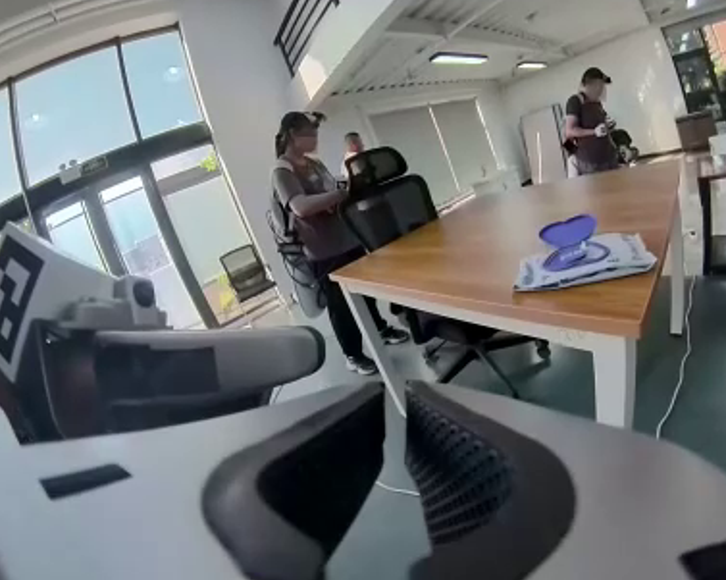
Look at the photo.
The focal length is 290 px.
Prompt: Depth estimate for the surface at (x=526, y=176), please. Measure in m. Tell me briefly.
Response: The surface at (x=526, y=176) appears at a camera distance of 5.80 m.

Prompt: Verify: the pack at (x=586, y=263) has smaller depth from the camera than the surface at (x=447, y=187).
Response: Yes

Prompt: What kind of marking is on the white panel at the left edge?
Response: A black and white square marker pattern

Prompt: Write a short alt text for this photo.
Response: Gripper's view of a bright office with people

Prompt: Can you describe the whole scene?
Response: A gripper with two dark jaws points into a bright room with tall windows and glass doors. A wooden-topped table with white legs holds a purple object on a flat packet, and a black office chair stands beside it. People wearing dark caps and packs stand around the room.

